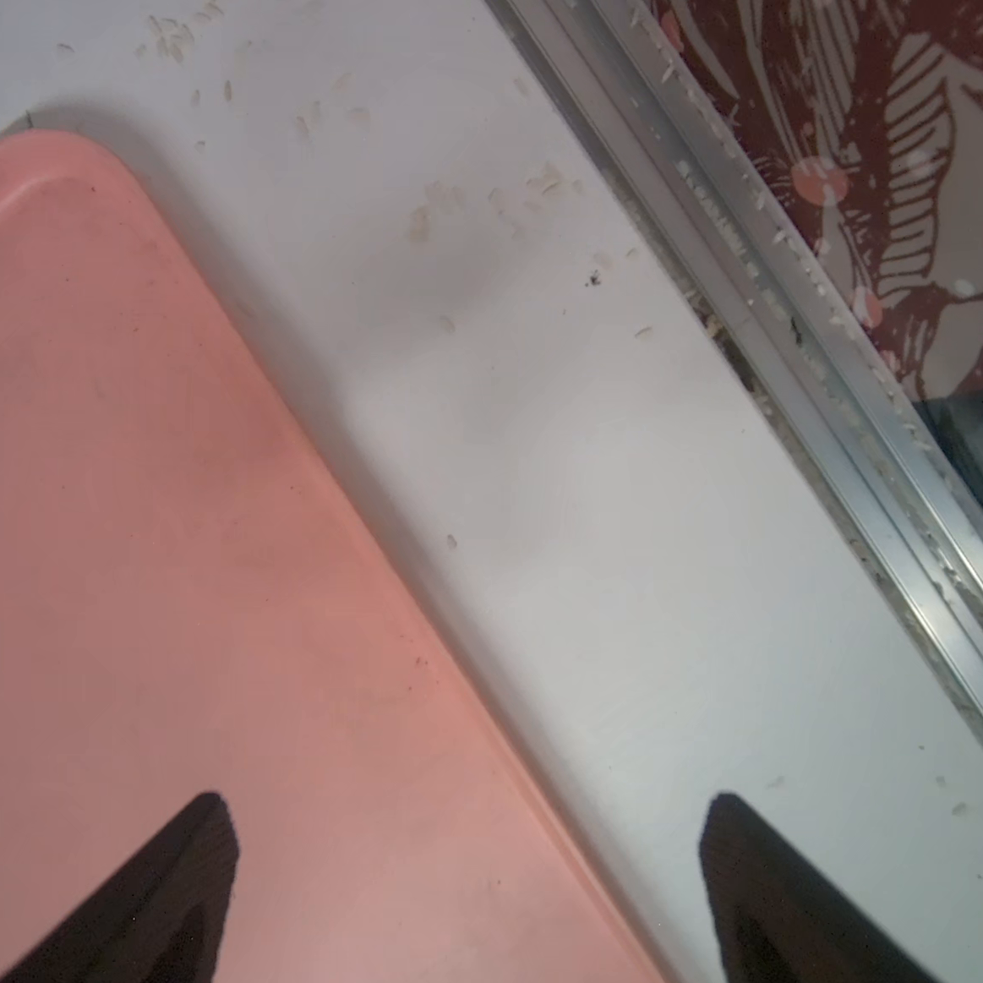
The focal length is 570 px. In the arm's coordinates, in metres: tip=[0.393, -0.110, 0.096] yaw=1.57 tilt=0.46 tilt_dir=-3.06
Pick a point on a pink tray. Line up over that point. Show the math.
Pink tray: pixel (33, 598)
Spot straight below the gripper: (478, 667)
Error right in the picture ≈ -0.147 m
Error up in the picture ≈ 0.018 m
Picture right, in the arm's axes = (cos(yaw), sin(yaw)) = (cos(1.57), sin(1.57)) = (0.001, 1.000)
Picture up, in the arm's axes = (-sin(yaw), cos(yaw)) = (-1.000, 0.001)
Move = error right * picture right + error up * picture up = -0.147 * (0.001, 1.000) + 0.018 * (-1.000, 0.001) = (-0.018, -0.147) m
New position = tip + move = (0.393, -0.110) + (-0.018, -0.147) = (0.375, -0.257) m
Length of the move = sqrt((-0.018)^2 + (-0.147)^2) = 0.148 m
Lined up to begin with (within 0.02 m)? 0.148 >= 0.02, so no
